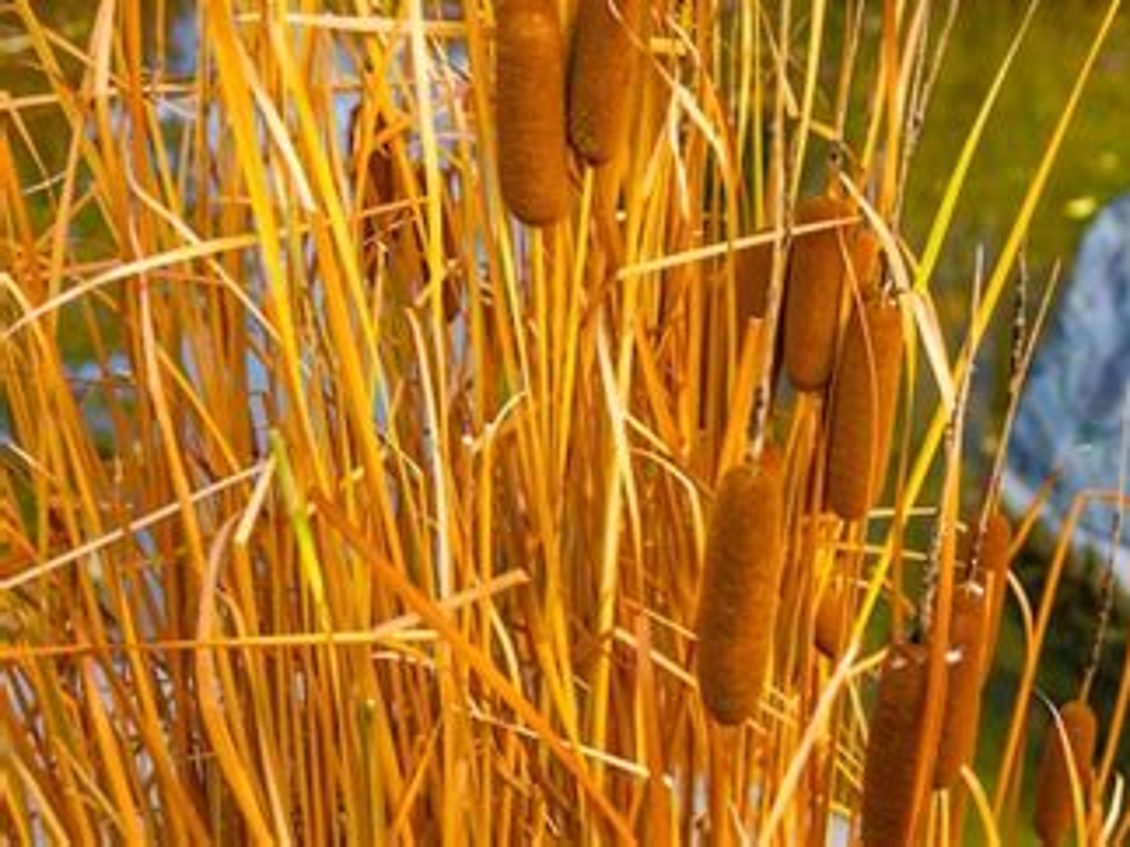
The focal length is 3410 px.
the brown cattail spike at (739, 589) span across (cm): 4.5
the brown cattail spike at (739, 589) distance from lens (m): 2.076
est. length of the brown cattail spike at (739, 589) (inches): 6.2
